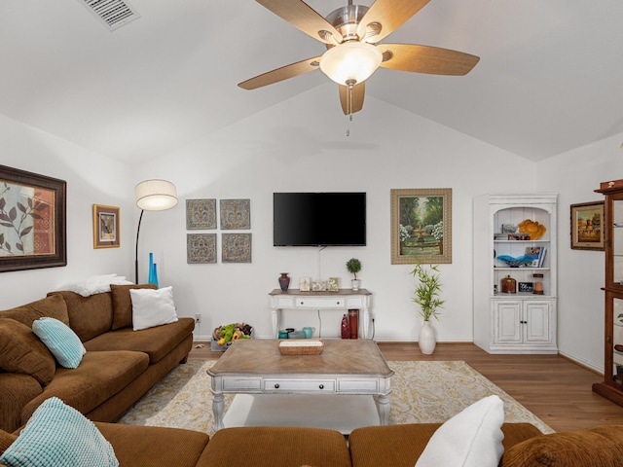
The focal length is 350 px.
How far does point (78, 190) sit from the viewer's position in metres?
3.65

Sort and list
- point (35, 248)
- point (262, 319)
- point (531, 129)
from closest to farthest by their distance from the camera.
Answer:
point (35, 248)
point (531, 129)
point (262, 319)

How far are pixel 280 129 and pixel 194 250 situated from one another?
1.97 m

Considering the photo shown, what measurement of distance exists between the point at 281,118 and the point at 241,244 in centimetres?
176

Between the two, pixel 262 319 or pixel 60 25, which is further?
pixel 262 319

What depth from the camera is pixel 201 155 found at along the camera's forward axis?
4.64 metres

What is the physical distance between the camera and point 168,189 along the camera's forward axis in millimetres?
4031

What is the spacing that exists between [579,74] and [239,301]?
4.16 meters

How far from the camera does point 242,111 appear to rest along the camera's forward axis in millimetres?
4402

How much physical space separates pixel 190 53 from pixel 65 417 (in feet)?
8.75

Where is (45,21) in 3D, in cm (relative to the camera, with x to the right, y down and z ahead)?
(-158, -126, 208)

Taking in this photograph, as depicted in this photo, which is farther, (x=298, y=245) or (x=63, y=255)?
(x=298, y=245)

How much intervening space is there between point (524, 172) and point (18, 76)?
5.20m

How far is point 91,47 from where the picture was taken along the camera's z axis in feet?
7.87

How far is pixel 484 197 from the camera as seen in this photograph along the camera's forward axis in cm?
423

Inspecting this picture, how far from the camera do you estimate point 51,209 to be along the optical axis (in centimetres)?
325

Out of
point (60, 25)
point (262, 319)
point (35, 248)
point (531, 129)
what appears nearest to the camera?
point (60, 25)

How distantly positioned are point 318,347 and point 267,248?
2.18 metres

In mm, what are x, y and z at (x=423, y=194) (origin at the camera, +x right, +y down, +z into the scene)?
(1460, -512, 4535)

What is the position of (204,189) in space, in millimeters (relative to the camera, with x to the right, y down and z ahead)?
(-1416, -588, 4641)

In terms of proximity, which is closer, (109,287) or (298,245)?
(109,287)

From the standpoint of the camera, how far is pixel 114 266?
4.28 meters

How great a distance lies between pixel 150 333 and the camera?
329 cm
